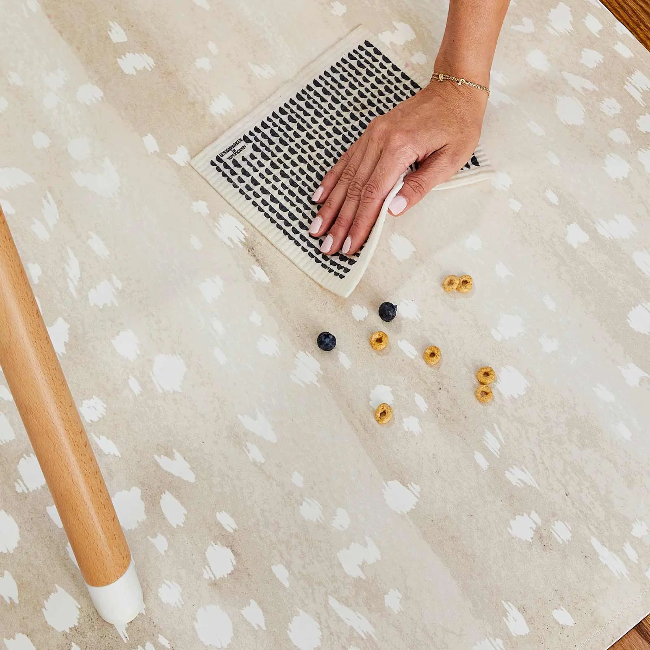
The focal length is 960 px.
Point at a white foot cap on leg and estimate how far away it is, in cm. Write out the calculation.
Location: (119, 599)
Opposite edges: (102, 618), (137, 574)
Span in the image = sqrt((137 - 102)^2 + (618 - 574)^2) = 56 px
Physical span ≈ 4.6 cm
Distance = focal length * physical span / span in the image = 960 * 4.6 / 56 = 78.9 cm
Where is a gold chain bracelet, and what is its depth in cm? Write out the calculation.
Location: (458, 81)
Opposite edges: (434, 74), (489, 89)
Span in the image = sqrt((489 - 434)^2 + (89 - 74)^2) = 57 px
Physical span ≈ 5.6 cm
Distance = focal length * physical span / span in the image = 960 * 5.6 / 57 = 94.3 cm
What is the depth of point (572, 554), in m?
0.846
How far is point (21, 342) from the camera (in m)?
0.703
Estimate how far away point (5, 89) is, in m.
0.970
